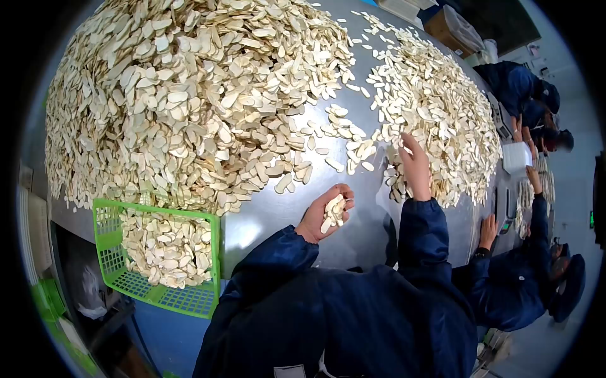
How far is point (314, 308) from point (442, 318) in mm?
167

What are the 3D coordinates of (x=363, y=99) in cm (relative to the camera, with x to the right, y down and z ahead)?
(13.4, -27.4, 46.2)

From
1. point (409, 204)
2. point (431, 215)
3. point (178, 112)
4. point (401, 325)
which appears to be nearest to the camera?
point (401, 325)

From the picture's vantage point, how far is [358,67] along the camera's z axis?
46.1 cm

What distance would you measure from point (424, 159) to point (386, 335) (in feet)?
1.108

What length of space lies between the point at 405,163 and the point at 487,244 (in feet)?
2.022

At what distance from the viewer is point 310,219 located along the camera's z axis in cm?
37.9

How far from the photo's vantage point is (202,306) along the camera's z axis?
0.315 metres

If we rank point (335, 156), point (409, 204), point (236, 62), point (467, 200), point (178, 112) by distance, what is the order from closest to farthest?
point (178, 112)
point (236, 62)
point (409, 204)
point (335, 156)
point (467, 200)

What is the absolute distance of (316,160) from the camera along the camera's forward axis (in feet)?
1.416

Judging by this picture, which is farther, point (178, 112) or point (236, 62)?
point (236, 62)

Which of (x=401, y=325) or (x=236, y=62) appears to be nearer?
(x=401, y=325)

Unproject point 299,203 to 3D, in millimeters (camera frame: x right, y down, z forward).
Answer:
(-29, 6, 423)

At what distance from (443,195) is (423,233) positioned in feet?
0.761

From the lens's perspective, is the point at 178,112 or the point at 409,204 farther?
the point at 409,204

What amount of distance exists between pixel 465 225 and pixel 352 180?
1.673 ft

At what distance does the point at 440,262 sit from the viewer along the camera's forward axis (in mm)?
344

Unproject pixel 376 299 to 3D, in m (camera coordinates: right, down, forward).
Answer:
(0.089, 0.140, 0.239)

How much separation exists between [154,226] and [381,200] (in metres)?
0.540

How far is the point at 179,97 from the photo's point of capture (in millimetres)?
205

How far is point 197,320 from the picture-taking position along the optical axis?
0.277 meters

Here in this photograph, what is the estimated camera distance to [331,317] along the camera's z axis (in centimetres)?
21.2

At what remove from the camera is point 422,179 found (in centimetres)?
35.4
